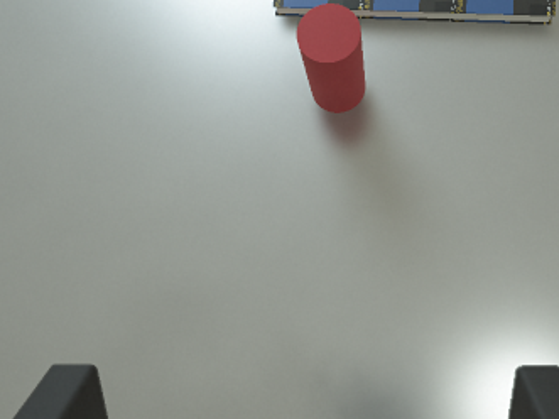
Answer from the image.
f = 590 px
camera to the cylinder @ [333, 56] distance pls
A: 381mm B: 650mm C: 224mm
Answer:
A
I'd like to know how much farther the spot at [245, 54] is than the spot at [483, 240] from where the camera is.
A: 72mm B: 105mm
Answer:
A
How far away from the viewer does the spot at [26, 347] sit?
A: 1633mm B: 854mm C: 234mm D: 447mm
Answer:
D
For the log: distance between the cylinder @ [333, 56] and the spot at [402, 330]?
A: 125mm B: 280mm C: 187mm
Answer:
C
